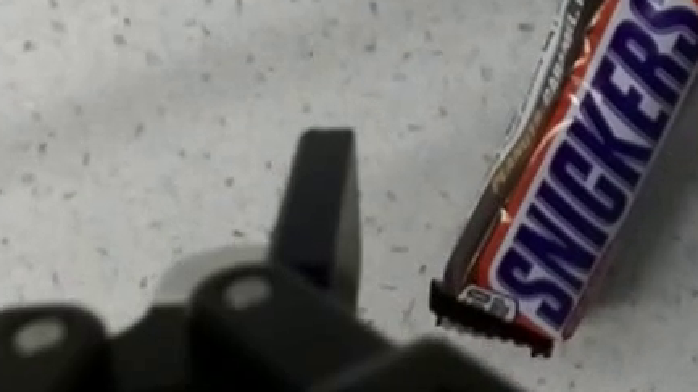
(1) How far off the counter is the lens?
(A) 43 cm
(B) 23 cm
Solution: (B)
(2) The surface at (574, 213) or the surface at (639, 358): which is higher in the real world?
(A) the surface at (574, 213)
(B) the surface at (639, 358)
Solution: (A)
